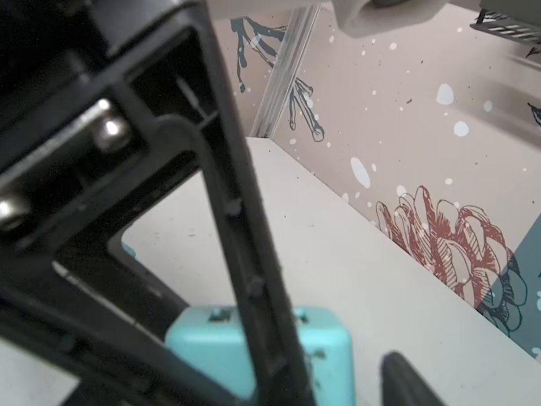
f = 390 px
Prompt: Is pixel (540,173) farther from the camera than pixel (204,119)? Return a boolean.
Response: true

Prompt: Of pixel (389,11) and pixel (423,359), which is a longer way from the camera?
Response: pixel (423,359)

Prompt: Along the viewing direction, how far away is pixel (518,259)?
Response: 605 millimeters

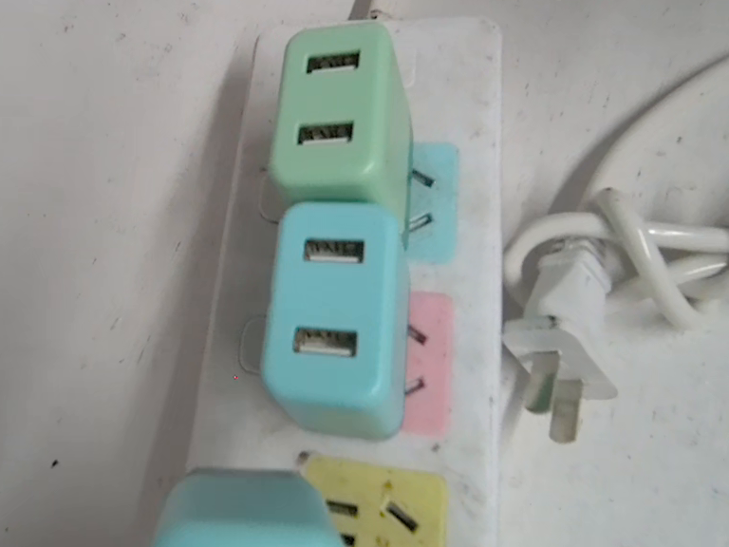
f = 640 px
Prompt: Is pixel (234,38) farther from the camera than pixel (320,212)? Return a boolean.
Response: true

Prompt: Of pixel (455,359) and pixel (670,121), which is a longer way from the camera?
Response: pixel (670,121)

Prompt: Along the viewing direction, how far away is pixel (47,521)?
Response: 194 millimeters

